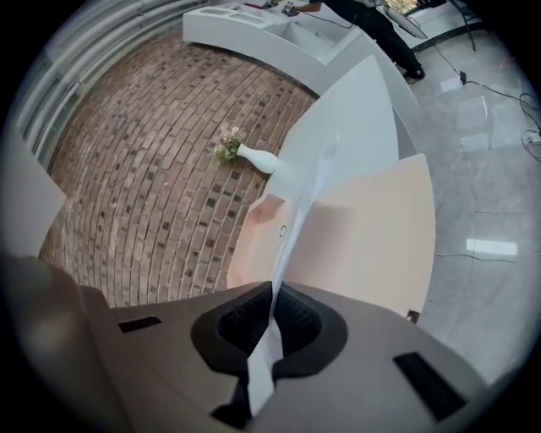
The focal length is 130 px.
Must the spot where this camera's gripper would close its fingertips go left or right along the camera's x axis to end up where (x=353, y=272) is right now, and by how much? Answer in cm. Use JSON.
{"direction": "right", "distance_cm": 10.0}

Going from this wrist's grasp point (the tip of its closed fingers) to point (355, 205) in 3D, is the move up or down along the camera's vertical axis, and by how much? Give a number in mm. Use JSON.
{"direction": "up", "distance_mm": 72}

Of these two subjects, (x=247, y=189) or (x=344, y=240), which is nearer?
(x=344, y=240)

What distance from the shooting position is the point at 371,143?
0.16 meters

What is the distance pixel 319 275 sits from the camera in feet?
0.56

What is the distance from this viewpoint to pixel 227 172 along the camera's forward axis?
2.173 ft

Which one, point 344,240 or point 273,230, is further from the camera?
point 273,230

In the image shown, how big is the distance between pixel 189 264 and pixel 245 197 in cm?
47.7

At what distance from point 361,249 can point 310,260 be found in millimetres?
87

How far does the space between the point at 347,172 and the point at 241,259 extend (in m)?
0.48

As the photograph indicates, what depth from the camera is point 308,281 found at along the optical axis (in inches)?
7.24

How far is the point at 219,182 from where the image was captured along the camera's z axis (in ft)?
2.13

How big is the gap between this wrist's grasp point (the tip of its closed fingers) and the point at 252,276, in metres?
0.33

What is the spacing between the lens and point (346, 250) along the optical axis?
14.8cm

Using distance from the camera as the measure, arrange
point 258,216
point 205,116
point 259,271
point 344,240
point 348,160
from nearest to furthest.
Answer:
point 344,240
point 348,160
point 259,271
point 258,216
point 205,116

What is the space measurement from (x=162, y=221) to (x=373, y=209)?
0.80 m

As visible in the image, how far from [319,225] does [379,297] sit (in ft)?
0.46

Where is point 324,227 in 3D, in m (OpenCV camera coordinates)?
(0.084, 0.014, 0.201)

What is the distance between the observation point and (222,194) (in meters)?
0.66

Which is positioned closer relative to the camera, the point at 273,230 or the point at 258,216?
the point at 273,230

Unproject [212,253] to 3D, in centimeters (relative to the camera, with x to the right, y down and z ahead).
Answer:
(-32.4, 18.6, 63.8)

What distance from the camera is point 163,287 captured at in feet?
1.75

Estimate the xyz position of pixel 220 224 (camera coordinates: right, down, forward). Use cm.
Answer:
(-28.1, 3.2, 65.3)

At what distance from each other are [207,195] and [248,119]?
21.80 inches

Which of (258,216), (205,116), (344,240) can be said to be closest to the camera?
(344,240)

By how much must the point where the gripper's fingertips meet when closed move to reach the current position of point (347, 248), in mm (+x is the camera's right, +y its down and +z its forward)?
(102, -15, 41)

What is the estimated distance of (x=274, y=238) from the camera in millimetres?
366
